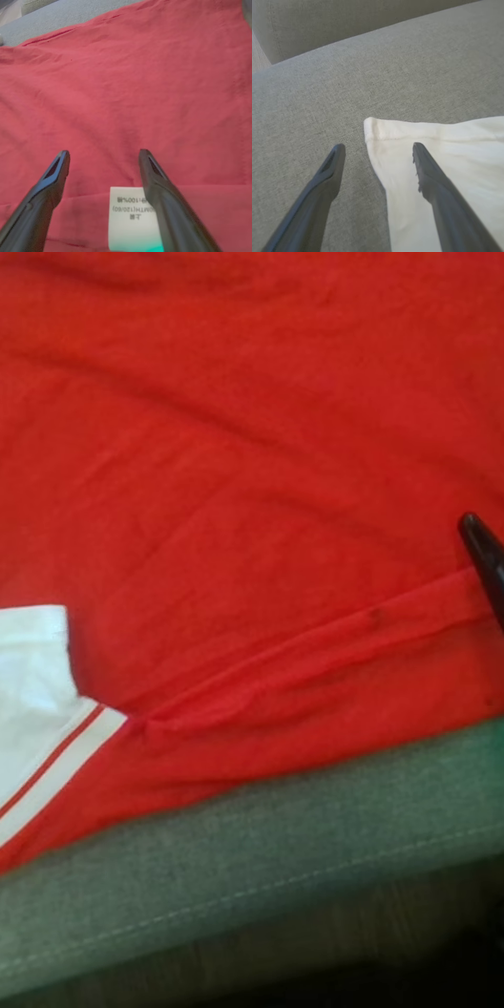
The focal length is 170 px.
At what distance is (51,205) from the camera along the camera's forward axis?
2.82 inches

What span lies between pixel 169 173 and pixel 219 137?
3.4cm

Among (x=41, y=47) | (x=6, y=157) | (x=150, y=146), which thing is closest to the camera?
(x=150, y=146)

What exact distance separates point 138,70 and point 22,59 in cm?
14.5

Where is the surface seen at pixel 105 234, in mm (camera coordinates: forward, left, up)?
(92, 11, -61)

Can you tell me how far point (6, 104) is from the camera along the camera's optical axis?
16.8cm

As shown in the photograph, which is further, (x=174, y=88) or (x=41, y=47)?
(x=41, y=47)

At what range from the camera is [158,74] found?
0.136 m

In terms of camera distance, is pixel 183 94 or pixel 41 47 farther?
pixel 41 47

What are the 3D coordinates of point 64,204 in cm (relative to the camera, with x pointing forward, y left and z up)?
(10.6, 4.0, -5.1)

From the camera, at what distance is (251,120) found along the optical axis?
10.6cm

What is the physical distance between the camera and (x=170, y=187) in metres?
0.078

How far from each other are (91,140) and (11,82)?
0.427 ft

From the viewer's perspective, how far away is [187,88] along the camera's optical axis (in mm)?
124

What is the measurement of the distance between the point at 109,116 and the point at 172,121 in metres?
0.044

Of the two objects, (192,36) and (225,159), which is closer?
(225,159)

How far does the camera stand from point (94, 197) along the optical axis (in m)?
0.102

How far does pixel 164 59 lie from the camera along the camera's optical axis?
141 mm

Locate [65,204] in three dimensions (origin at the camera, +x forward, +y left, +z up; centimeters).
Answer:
(10.5, 3.9, -5.1)

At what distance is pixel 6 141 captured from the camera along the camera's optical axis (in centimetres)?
14.4

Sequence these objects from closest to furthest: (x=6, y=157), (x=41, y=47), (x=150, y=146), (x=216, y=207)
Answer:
1. (x=216, y=207)
2. (x=150, y=146)
3. (x=6, y=157)
4. (x=41, y=47)

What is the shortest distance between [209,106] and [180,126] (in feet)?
0.070

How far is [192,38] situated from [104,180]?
12.6 centimetres
